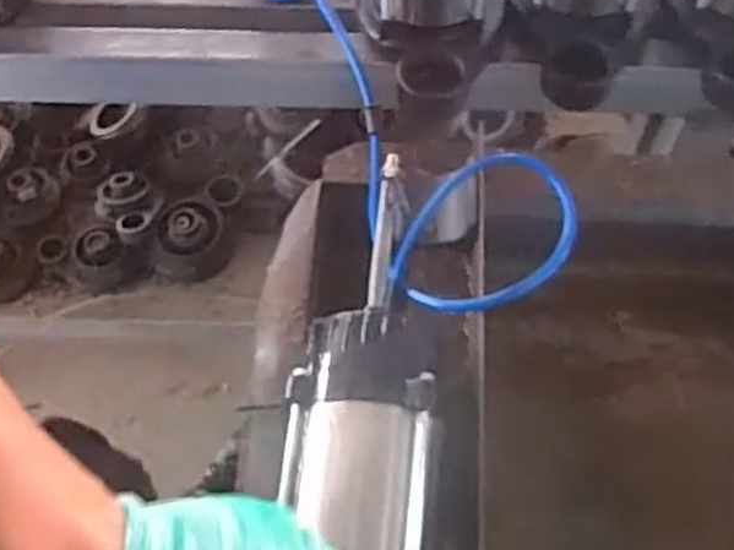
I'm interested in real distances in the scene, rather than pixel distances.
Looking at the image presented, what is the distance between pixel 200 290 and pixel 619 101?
2.956ft

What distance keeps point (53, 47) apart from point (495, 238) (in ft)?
1.302

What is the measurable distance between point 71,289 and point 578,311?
3.317ft

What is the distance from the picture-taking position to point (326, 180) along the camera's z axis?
66.3cm

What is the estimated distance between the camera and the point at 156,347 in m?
1.299

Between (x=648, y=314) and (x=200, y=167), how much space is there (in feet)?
3.334

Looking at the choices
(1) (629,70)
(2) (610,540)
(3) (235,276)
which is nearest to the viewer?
(2) (610,540)

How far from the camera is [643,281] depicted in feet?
2.413

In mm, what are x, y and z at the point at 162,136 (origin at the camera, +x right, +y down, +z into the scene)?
(-365, -248, 1565)

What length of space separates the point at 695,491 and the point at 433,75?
1.241 feet

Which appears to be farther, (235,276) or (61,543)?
(235,276)

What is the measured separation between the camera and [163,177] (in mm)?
1564

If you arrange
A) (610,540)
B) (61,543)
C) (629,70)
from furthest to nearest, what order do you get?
(629,70), (610,540), (61,543)

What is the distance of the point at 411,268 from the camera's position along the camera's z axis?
61.3 cm

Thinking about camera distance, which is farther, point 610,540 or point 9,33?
point 9,33

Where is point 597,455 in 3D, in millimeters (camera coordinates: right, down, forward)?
(178, 139, 670)

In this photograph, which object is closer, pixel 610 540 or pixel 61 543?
pixel 61 543

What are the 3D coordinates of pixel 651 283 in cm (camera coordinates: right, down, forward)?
(24.1, 0.7, 73.4)

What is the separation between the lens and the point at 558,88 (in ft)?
2.189

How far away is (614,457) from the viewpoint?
669mm

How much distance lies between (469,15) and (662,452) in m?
0.369

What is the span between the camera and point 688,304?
0.728 m

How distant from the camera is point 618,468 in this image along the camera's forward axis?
26.12 inches
